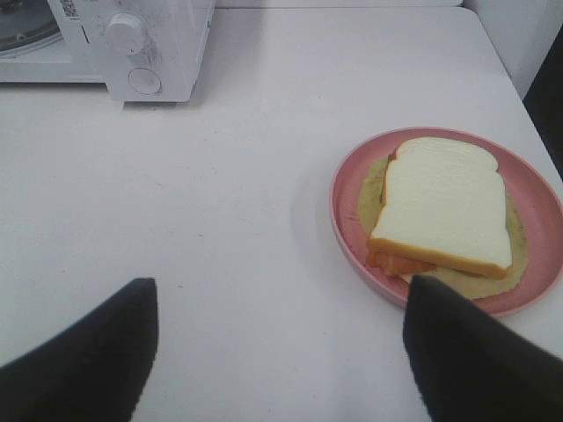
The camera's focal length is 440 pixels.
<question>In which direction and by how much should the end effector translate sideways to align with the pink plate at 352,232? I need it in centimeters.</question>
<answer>right by 7.2cm</answer>
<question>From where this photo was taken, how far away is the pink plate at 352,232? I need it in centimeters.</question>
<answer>41.4cm</answer>
